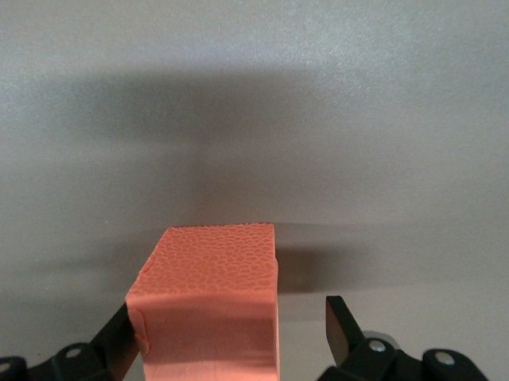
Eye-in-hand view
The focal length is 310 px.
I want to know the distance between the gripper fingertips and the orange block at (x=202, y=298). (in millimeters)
It measures 53 millimeters.
